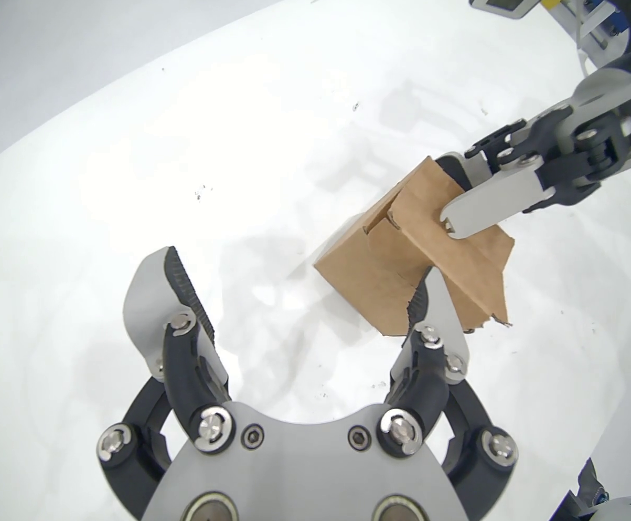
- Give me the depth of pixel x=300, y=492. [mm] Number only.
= 50
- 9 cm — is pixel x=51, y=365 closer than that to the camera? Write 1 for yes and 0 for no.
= 0
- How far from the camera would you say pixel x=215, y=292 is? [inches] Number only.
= 7.6
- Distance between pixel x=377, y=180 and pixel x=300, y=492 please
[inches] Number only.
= 9.4
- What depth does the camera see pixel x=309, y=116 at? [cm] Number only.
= 24.0
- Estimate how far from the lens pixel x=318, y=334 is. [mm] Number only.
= 204
